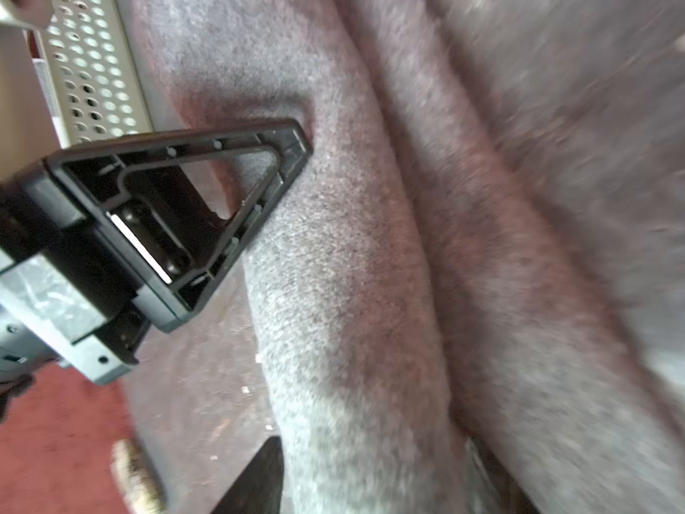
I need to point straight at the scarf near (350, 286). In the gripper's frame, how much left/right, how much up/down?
left: 0.7 centimeters and up: 2.9 centimeters
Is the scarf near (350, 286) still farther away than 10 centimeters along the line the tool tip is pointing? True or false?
false
